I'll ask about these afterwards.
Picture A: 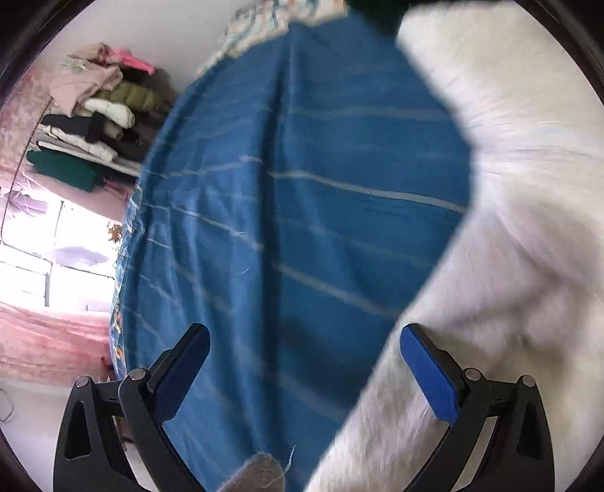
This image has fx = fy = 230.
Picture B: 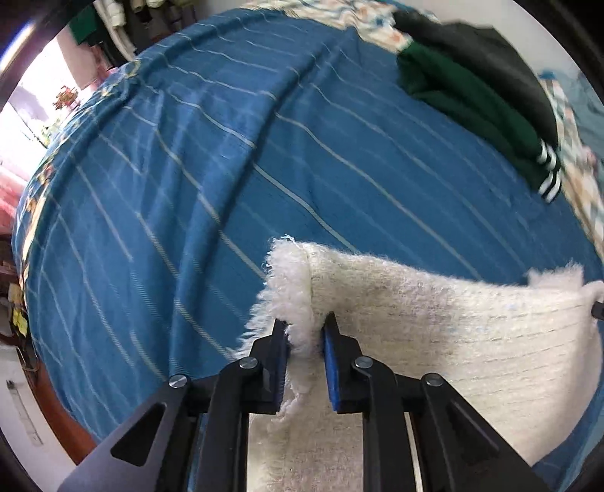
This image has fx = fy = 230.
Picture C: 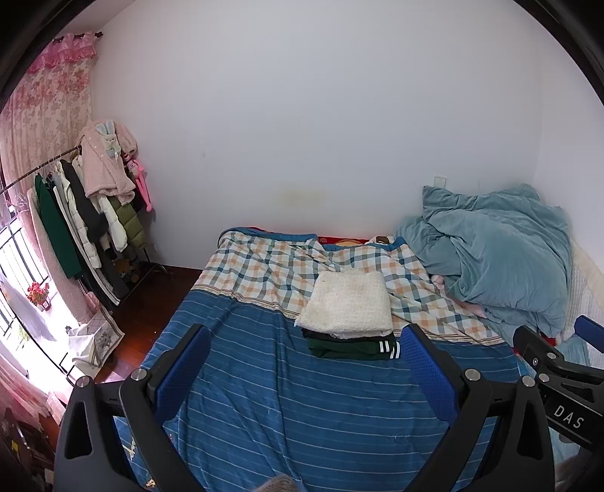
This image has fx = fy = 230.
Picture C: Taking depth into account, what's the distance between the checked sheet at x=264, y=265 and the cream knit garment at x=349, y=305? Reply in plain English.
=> Best guess: 23.0 inches.
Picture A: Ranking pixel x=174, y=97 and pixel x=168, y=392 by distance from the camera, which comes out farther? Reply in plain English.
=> Pixel x=174, y=97, by depth.
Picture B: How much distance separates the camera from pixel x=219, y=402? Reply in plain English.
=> Somewhere near 2.1 inches.
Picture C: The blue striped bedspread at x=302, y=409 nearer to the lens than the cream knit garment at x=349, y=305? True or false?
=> true
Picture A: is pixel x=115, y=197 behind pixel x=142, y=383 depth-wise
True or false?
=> true
